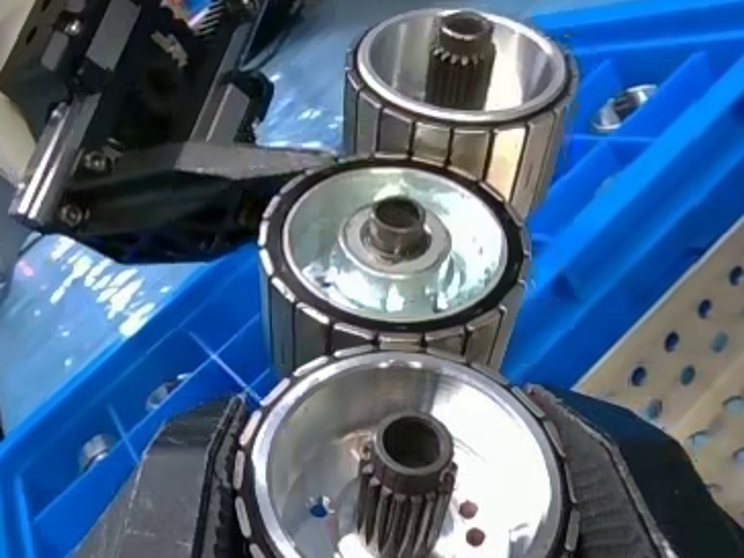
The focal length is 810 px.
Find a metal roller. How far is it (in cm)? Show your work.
Position in the image: (462, 90)
Endpoints: (348, 55), (562, 134)
Apparent span = sqrt((562 - 348)^2 + (134 - 55)^2) = 228 px
Actual span ≈ 3.5 cm
Distance = focal length * actual span / apparent span = 810 * 3.5 / 228 = 12.4 cm
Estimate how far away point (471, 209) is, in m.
0.110
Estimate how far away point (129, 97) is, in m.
0.190
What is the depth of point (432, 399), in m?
0.093
